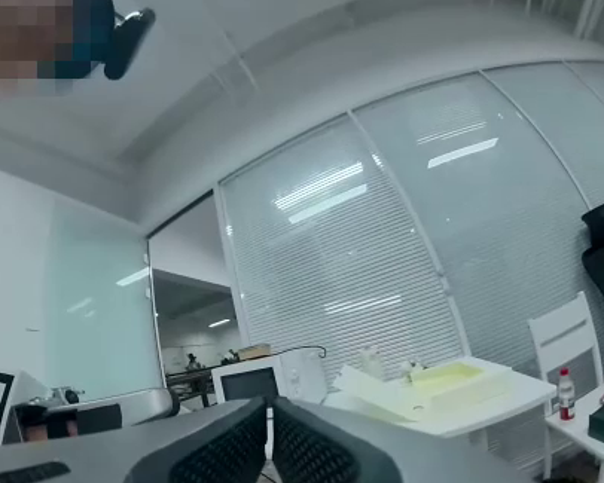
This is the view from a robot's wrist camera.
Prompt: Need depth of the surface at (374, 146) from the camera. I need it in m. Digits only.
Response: 1.34

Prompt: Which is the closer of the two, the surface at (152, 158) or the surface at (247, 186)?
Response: surface at (247, 186)

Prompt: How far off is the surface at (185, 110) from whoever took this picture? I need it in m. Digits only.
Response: 1.99

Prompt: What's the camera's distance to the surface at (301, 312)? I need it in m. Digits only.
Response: 1.16

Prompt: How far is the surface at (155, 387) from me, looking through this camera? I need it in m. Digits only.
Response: 1.24

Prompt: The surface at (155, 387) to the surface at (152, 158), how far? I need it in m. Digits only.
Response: 2.31

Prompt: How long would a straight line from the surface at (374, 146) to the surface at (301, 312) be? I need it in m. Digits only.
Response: 1.07

